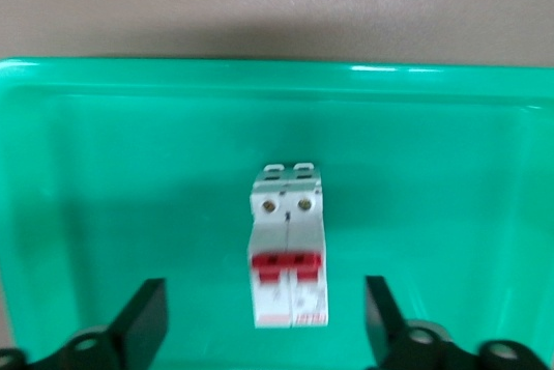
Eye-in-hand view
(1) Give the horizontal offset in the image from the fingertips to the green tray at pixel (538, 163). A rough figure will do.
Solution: Right: 0.15 m.
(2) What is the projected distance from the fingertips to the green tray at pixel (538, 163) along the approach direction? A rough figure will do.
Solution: 0.06 m.
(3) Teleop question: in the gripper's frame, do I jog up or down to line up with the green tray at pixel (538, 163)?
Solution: Up.
